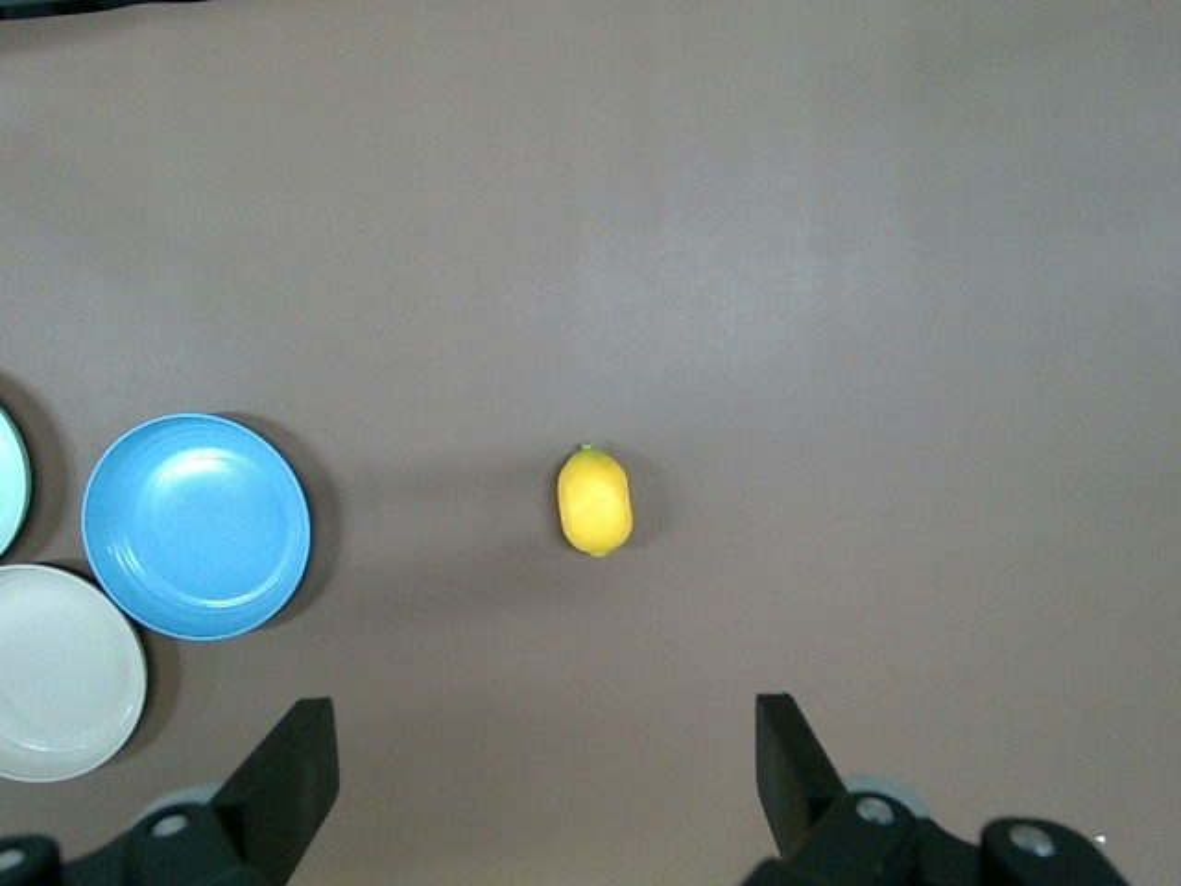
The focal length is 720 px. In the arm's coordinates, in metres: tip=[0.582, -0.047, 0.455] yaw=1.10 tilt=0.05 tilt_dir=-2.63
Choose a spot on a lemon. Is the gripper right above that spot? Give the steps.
Lemon: at (593, 480)
Spot straight below the gripper: (597, 475)
Offset right in the picture ≈ -0.004 m
Offset up in the picture ≈ -0.004 m
Picture right, in the arm's axes = (cos(yaw), sin(yaw)) = (cos(1.10), sin(1.10)) = (0.454, 0.891)
Picture up, in the arm's axes = (-sin(yaw), cos(yaw)) = (-0.891, 0.454)
Move = offset right × picture right + offset up × picture up = -0.004 × (0.454, 0.891) + (-0.004) × (-0.891, 0.454) = (0.002, -0.005) m
New position = tip + move = (0.582, -0.047) + (0.002, -0.005) = (0.584, -0.052) m
Length of the move = √(0.002² + (-0.005)²) = 0.005 m
Lined up (within 0.02 m)? 0.005 < 0.02, so yes
